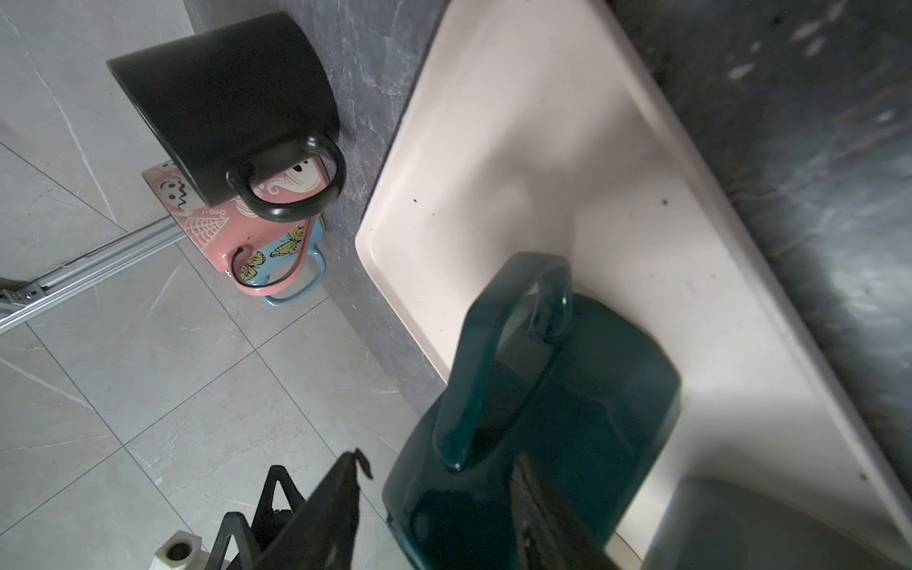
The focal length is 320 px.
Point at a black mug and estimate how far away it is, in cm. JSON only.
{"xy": [229, 91], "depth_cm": 17.8}
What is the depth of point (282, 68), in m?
0.192
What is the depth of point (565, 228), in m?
0.127
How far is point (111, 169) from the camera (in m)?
0.478
